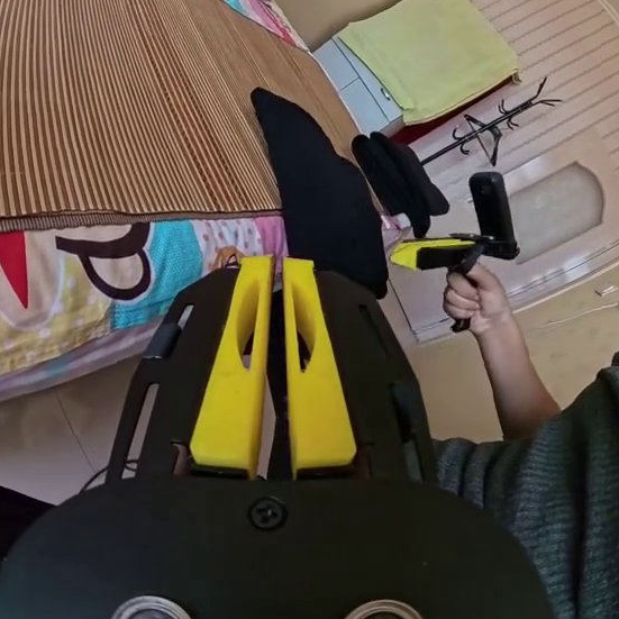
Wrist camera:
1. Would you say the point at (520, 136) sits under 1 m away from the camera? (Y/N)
N.
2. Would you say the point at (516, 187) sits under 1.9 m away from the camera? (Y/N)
N.
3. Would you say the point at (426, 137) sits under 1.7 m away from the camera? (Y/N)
N.
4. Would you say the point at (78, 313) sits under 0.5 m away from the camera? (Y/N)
Y.
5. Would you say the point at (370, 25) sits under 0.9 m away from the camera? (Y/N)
N.
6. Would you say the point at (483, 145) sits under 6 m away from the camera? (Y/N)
Y.
